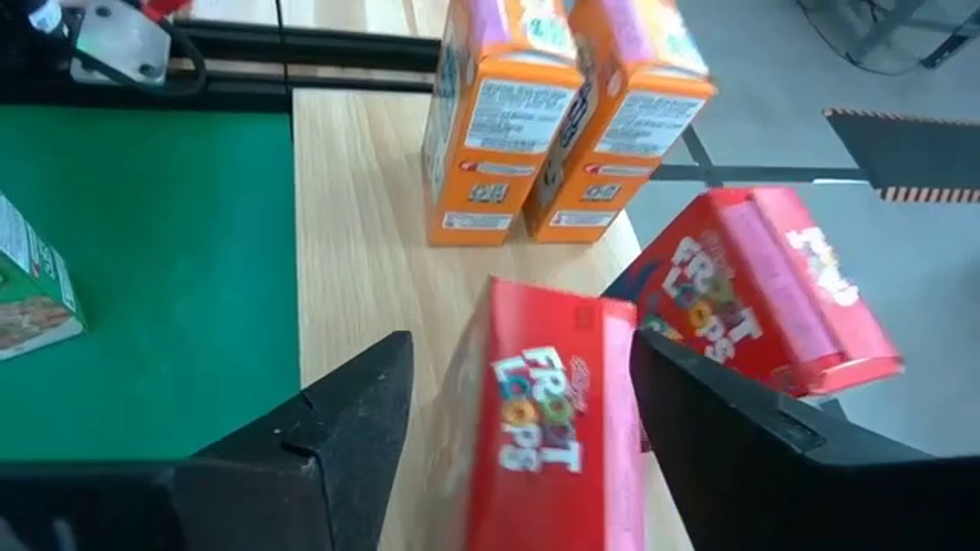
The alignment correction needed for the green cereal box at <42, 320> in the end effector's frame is 8.5 inches to the left and 1.8 inches down.
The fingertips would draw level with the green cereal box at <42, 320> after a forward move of 4.3 inches.
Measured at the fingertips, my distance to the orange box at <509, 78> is 4.4 inches.
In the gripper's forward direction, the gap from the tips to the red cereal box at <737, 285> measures 2.2 inches.
